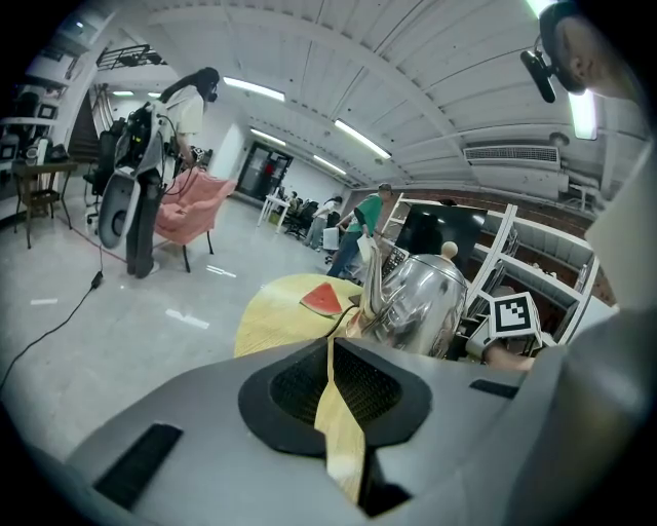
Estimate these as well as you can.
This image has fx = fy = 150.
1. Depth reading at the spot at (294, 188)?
4.63 meters
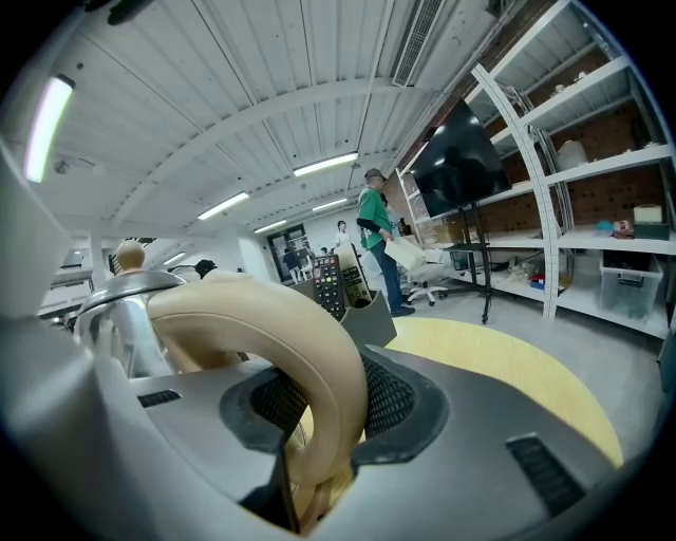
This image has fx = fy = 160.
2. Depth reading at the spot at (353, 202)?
5.11 meters
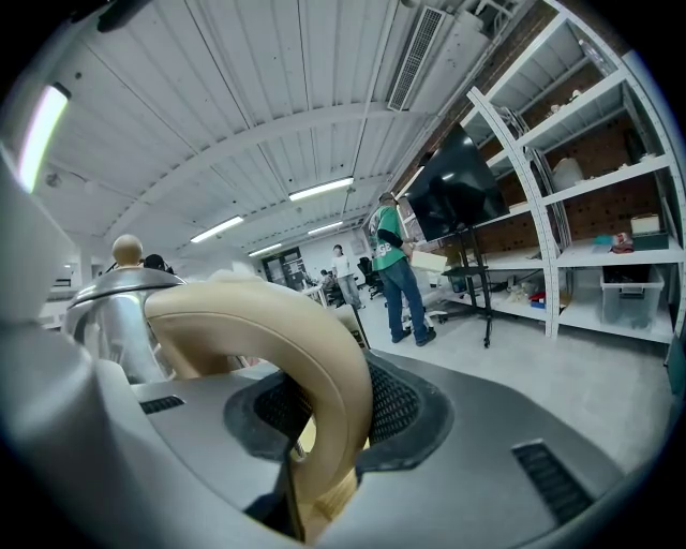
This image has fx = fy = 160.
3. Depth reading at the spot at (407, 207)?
2.53 meters
